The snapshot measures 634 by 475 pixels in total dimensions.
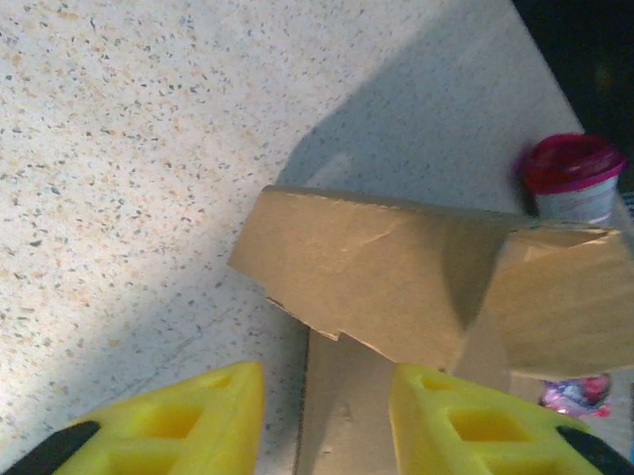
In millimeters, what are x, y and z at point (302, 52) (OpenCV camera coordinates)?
(-10, -128, 276)

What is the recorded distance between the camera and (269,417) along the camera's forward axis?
251 millimetres

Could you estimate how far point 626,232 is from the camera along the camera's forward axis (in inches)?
26.64

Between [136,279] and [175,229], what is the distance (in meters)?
0.033

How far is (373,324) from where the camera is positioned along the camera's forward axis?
0.143 meters

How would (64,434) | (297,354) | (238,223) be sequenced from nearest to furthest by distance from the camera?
(64,434), (238,223), (297,354)

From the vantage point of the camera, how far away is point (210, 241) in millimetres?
232

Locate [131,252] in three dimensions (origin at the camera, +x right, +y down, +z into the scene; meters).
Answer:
(-0.096, 0.008, 0.206)

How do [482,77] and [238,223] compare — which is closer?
[238,223]

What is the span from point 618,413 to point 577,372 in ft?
2.133

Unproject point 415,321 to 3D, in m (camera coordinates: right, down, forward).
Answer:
(0.033, 0.028, 0.132)

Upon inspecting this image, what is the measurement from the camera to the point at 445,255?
0.429ft

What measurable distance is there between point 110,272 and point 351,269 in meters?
0.125

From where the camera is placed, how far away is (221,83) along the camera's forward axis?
0.239m

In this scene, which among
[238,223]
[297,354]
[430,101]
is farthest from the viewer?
[430,101]

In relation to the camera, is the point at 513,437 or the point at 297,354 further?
the point at 297,354

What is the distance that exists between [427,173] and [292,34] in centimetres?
16.4

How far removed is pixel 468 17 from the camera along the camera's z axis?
1.322 ft

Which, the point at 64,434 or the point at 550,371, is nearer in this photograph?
the point at 64,434

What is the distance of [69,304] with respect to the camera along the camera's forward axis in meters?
0.189

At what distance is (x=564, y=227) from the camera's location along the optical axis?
0.432 ft

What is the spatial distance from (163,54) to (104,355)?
162 millimetres

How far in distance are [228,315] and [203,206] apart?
66 millimetres
